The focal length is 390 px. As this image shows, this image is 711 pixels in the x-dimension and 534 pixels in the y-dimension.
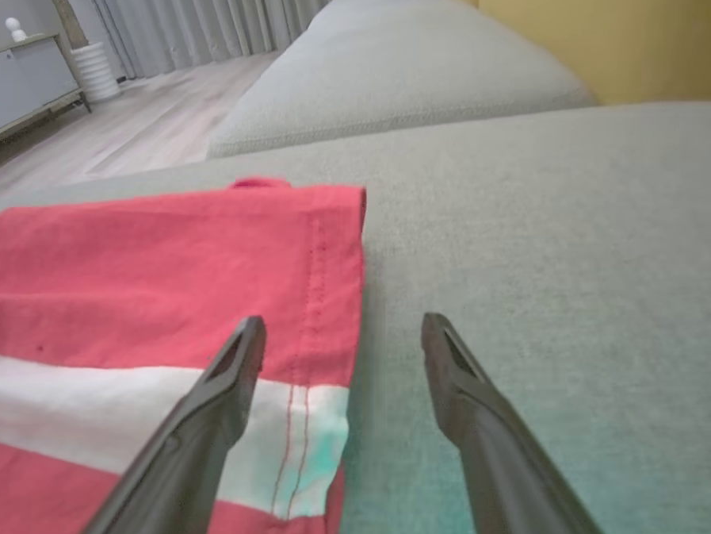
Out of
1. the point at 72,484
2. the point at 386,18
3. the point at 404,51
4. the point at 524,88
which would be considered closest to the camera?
the point at 72,484

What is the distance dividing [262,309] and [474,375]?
7.3 cm

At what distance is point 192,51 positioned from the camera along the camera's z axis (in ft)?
11.117

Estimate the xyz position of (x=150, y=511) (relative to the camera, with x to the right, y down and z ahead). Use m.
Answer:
(-0.033, 0.039, 0.057)

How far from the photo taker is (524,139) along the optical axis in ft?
0.992

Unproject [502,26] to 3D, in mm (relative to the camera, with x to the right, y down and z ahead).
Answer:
(293, -480, 819)

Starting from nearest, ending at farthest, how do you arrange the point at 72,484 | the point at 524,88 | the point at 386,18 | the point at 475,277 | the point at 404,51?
the point at 72,484, the point at 475,277, the point at 524,88, the point at 404,51, the point at 386,18

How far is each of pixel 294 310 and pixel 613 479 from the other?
10.9 cm

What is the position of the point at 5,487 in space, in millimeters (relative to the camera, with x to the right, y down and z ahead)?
(-105, 66, 104)

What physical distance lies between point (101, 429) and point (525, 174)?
0.843 feet

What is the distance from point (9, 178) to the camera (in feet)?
5.883

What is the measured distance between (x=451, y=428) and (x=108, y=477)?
0.102m

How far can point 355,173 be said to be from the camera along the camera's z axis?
0.944 ft

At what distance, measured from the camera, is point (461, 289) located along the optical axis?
0.583 ft

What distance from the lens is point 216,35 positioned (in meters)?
3.322

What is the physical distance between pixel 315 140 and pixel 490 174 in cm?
33.5

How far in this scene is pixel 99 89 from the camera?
281.2 cm

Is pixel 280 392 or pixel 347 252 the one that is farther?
pixel 347 252

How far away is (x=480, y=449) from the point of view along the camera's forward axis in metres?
0.070

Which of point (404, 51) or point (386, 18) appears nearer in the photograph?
point (404, 51)

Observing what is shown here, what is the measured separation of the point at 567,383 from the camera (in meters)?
0.137

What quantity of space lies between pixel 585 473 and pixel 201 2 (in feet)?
13.107

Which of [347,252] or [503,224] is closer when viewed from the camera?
[347,252]
